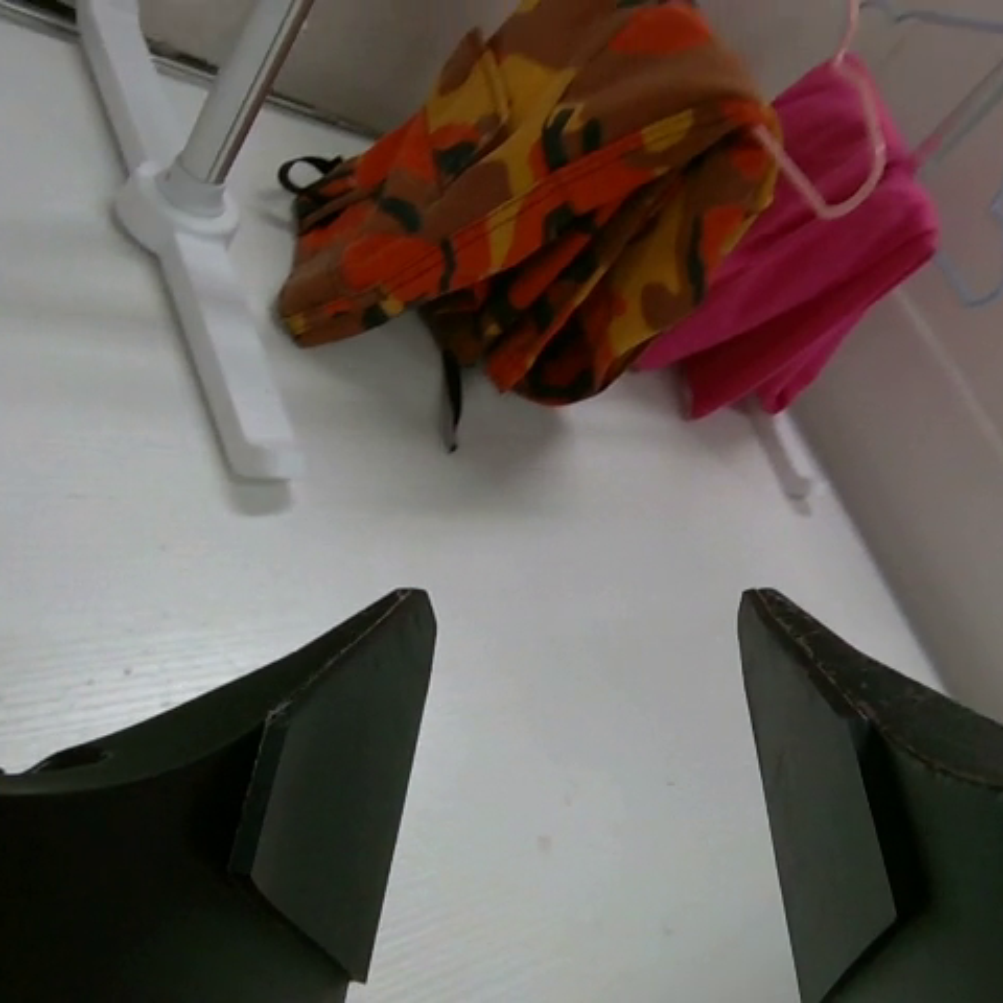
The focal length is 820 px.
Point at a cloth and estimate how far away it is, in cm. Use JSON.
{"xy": [573, 182], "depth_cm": 41.9}
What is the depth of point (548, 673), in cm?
46.2
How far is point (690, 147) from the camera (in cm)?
40.6
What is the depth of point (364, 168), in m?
0.52
